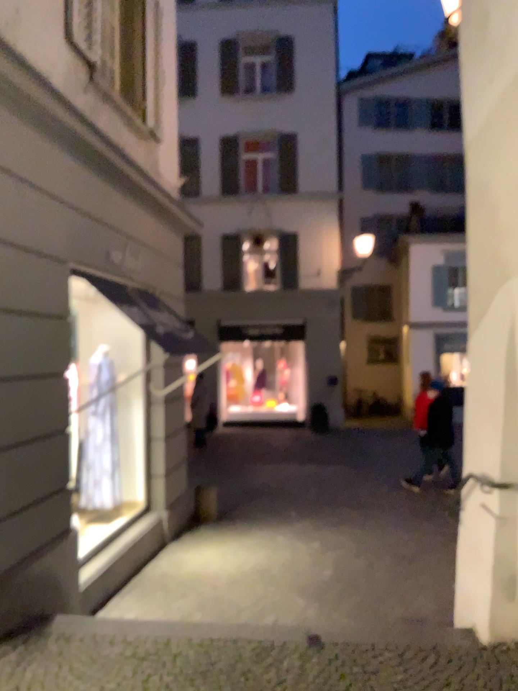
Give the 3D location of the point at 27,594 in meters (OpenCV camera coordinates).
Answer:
(-1.46, 1.61, 3.67)

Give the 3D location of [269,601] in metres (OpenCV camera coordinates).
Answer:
(0.10, 2.17, 4.79)

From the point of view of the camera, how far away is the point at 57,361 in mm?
4043

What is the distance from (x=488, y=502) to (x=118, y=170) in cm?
385

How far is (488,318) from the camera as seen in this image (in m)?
3.36

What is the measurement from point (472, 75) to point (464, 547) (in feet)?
9.37

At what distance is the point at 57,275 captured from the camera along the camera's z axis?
13.5 ft

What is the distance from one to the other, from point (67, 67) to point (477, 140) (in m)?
3.10

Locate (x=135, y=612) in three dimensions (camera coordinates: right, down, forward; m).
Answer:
(-0.99, 2.22, 4.71)

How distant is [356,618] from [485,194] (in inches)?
126

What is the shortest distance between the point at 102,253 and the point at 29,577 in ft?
8.27

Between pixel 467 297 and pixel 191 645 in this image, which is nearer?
pixel 191 645

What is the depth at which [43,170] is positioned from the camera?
3893 millimetres

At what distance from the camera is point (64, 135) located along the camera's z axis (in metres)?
4.07

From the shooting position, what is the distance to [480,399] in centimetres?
334

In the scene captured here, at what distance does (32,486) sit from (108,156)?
8.69 feet

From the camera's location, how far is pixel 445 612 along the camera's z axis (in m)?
3.97

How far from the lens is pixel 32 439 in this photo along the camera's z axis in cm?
371

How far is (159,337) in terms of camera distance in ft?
15.6
